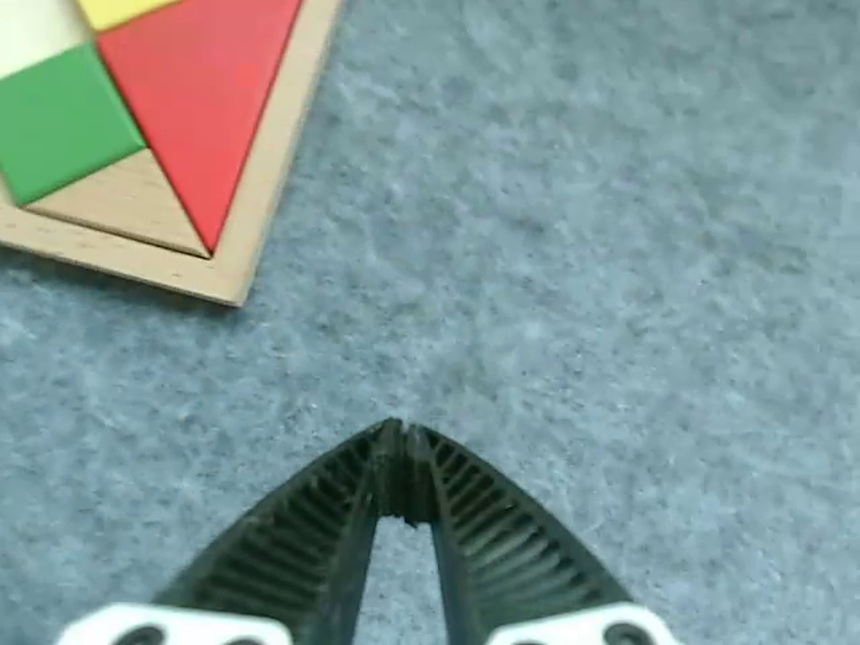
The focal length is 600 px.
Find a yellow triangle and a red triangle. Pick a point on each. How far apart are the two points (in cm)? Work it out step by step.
Yellow triangle: pixel (126, 200), depth ~ 15.8 cm
Red triangle: pixel (192, 66), depth ~ 16.6 cm
Offset in the image plane ~ 4.1 cm
Depth offset = 16.6 - 15.8 = 0.8 cm
Distance = sqrt(offset in the image plane**2 + depth offset**2) = sqrt(4.1**2 + 0.8**2) = 4.2 cm
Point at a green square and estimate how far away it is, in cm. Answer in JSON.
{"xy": [67, 124], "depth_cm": 15.9}
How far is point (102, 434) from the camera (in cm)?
15.6
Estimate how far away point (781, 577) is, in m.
0.172
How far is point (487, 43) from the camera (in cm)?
18.8
